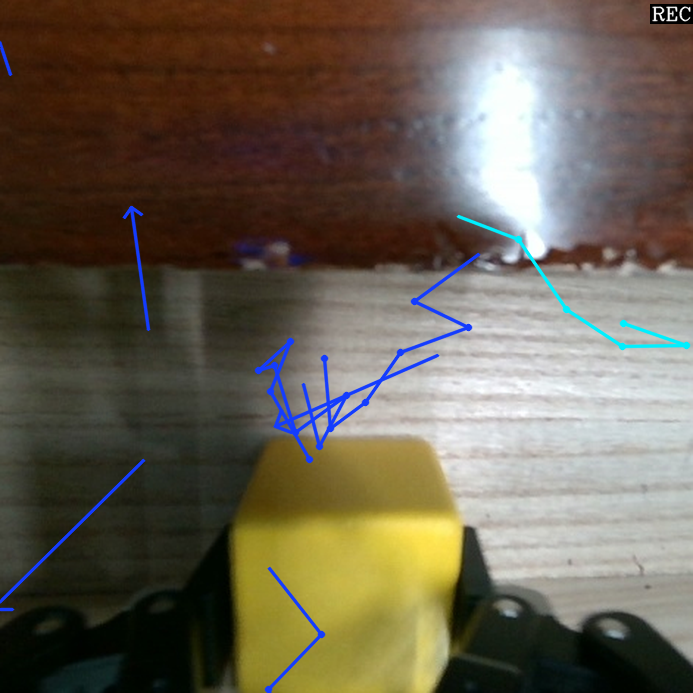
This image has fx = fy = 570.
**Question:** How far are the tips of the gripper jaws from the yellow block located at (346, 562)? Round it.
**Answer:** about 4 centimeters

